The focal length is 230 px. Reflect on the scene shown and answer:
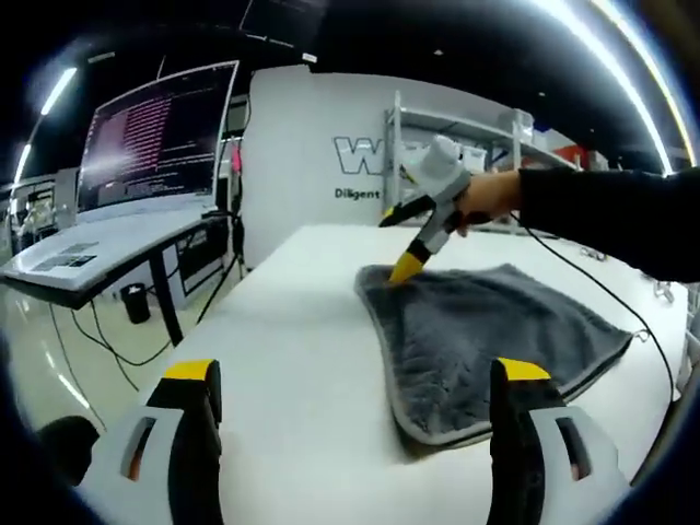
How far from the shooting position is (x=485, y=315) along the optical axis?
0.273 m

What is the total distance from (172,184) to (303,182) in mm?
2503

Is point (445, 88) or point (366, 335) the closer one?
point (366, 335)

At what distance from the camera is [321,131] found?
2435mm

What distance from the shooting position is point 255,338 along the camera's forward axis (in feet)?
0.740

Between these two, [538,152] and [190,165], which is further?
[538,152]

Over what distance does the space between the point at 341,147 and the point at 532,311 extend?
2.663 metres

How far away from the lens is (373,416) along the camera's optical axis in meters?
0.141

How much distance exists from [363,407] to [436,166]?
0.279 metres

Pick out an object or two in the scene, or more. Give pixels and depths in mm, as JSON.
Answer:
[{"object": "table", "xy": [284, 328], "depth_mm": 251}, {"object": "towel", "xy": [481, 328], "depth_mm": 242}]

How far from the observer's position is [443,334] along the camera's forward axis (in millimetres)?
232

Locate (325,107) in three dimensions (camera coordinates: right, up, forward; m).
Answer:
(-0.352, 1.885, 2.358)

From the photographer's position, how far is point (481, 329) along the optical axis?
241 mm

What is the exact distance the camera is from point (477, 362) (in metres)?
0.183

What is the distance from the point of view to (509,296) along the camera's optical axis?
0.318m

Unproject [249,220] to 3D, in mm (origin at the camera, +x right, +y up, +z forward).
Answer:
(-1284, 522, 2625)

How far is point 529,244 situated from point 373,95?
248.7 centimetres

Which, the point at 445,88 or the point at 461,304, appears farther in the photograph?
the point at 445,88
